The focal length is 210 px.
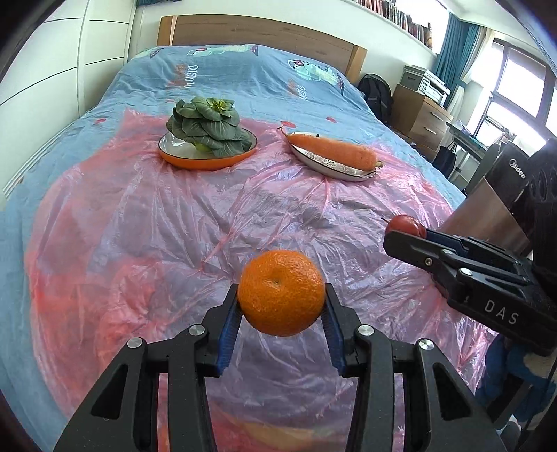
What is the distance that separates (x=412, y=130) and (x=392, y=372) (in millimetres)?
1948

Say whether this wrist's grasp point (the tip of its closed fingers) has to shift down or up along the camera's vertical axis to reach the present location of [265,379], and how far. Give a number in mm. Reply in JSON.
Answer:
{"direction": "down", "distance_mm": 74}

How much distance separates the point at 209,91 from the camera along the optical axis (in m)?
0.647

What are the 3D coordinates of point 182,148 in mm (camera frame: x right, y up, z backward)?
(-155, 140, -299)

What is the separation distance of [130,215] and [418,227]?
270 millimetres

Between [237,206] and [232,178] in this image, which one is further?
[232,178]

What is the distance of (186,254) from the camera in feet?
0.614

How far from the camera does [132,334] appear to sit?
0.386 ft

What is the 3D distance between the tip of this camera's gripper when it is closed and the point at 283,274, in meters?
0.039

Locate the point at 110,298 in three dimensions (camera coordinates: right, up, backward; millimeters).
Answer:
(-136, -51, -126)

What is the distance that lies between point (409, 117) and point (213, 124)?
1.820 m

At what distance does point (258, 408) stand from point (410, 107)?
2052mm

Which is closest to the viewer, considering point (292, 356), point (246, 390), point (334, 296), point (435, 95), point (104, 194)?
point (334, 296)

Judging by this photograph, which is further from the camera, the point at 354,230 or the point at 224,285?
the point at 354,230

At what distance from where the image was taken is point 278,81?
0.801 m

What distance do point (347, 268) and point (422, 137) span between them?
192.4cm

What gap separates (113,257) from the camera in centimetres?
15.3

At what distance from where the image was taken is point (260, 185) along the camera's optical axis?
0.275 metres

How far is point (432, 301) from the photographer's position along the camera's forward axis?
0.216 m

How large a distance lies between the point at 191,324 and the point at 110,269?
0.090 meters

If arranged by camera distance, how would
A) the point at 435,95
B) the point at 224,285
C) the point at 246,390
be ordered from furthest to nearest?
the point at 435,95, the point at 224,285, the point at 246,390

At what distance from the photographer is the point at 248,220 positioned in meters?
0.234

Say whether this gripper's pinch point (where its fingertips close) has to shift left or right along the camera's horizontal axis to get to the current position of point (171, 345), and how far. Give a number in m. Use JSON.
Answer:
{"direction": "left", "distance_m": 0.043}

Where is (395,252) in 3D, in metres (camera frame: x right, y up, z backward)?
(0.080, -0.012, -0.131)

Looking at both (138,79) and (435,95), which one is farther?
(435,95)

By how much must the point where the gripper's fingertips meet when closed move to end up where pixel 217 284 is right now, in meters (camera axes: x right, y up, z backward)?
(-0.054, -0.008, -0.047)

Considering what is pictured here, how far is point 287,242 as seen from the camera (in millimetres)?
227
